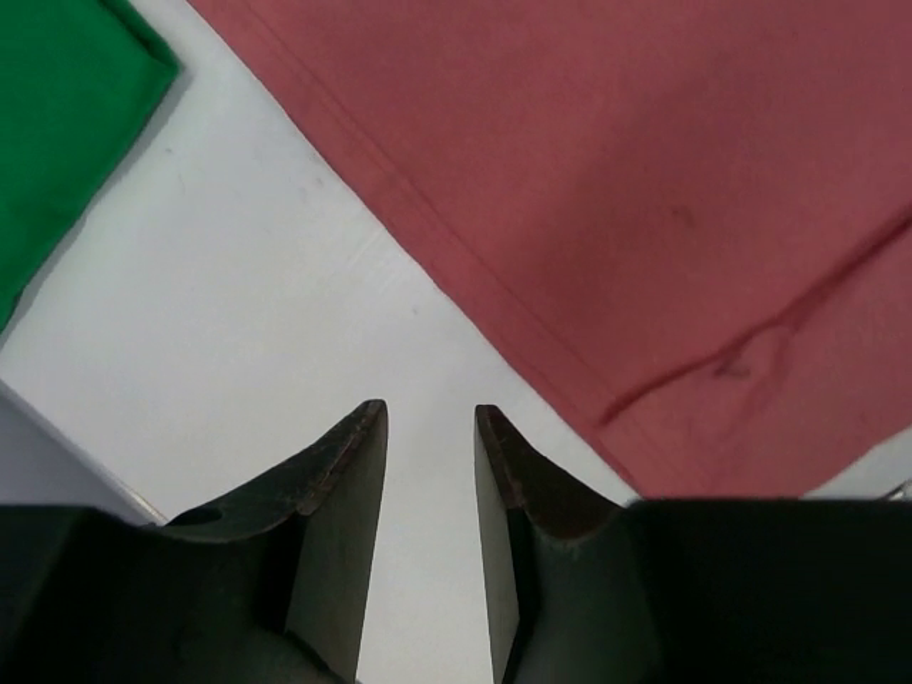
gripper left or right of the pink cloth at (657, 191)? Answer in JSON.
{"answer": "left"}
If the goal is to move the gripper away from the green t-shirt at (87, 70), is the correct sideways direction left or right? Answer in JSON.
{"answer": "right"}
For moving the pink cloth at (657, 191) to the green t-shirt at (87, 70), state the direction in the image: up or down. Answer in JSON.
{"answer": "up"}
